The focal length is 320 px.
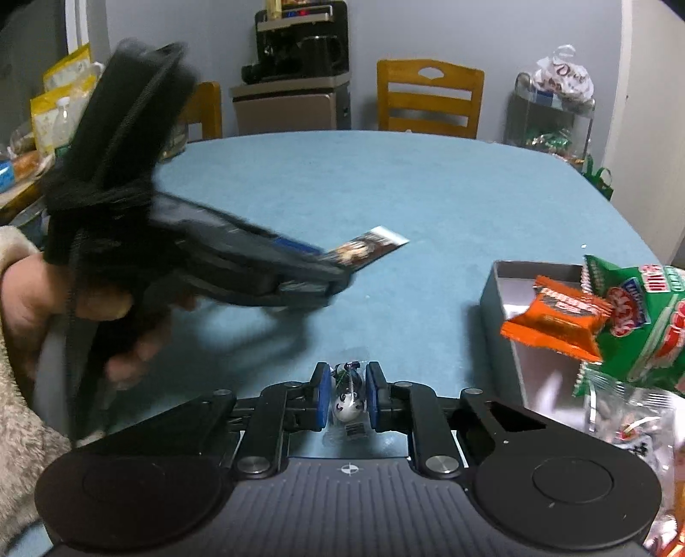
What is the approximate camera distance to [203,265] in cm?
10.8

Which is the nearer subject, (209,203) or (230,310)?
(230,310)

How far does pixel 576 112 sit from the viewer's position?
863 mm

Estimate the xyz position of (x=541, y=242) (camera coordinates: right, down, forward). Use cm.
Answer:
(19.4, -5.2, 27.6)

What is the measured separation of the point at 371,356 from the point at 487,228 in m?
0.19

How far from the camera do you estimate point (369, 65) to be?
3.683 feet

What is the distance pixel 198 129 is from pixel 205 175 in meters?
0.34

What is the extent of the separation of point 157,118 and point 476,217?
0.993 ft

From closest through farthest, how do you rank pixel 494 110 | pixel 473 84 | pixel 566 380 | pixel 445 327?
pixel 566 380 < pixel 445 327 < pixel 473 84 < pixel 494 110

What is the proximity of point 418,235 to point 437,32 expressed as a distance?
4.207 feet

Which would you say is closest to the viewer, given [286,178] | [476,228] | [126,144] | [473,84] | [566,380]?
[126,144]

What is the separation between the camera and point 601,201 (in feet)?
1.19

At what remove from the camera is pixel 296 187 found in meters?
0.37

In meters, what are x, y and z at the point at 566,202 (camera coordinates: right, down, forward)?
(0.298, -0.127, 0.350)

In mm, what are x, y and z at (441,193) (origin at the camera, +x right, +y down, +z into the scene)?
(108, -119, 350)

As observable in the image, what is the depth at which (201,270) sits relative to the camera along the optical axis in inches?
4.27

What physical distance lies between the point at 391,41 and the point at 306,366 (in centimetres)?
141.6

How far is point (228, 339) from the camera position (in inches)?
7.99

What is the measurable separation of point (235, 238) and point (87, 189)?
0.07 metres

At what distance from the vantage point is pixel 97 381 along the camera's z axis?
0.12 meters

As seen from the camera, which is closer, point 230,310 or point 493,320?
point 493,320

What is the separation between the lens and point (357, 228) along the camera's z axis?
296 millimetres

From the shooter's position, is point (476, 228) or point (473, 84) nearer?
point (476, 228)
